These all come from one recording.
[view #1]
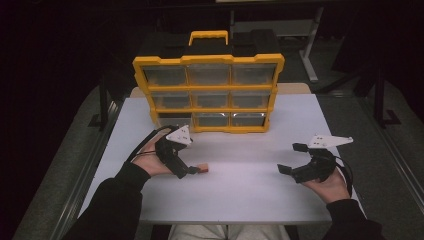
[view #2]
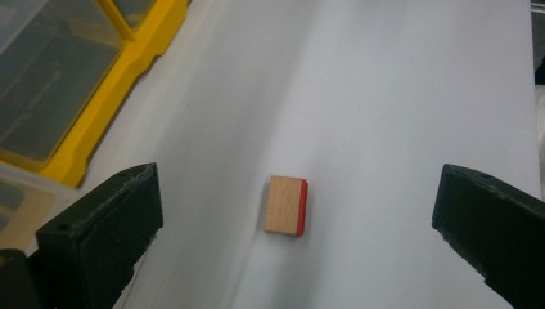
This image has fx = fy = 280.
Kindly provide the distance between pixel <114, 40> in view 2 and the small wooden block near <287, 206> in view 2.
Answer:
18.0 centimeters.
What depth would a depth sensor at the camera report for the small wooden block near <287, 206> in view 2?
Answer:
17.7 centimeters.
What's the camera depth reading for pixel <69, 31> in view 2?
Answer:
17.5 centimeters.
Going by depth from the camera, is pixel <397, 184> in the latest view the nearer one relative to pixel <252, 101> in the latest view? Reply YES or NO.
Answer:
YES.
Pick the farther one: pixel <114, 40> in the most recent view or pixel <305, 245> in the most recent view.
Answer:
Pixel <114, 40> in the most recent view.
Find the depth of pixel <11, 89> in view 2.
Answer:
15.3 centimeters.
